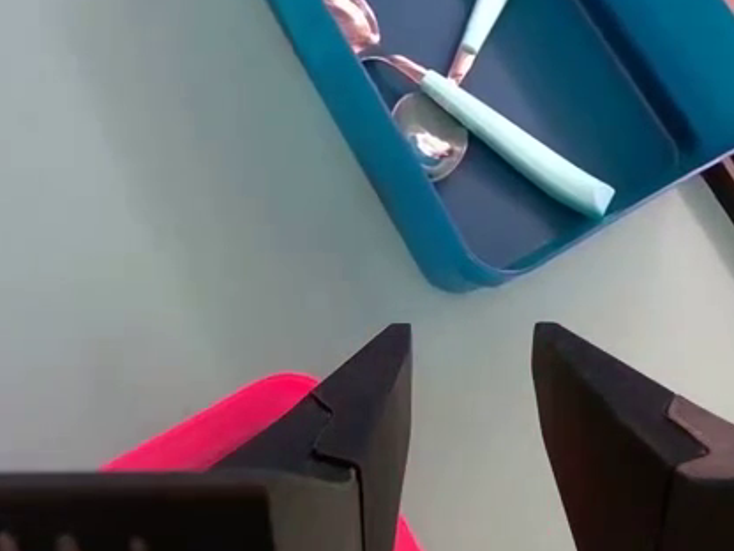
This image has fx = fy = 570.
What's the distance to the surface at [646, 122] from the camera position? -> 30.7 centimeters.
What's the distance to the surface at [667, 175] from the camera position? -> 29.7 centimeters.
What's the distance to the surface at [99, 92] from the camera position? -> 26.1 centimeters.
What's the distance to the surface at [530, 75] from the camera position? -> 30.2 centimeters.
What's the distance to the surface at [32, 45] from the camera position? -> 26.2 centimeters.
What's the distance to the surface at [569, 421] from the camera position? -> 8.6 centimeters.
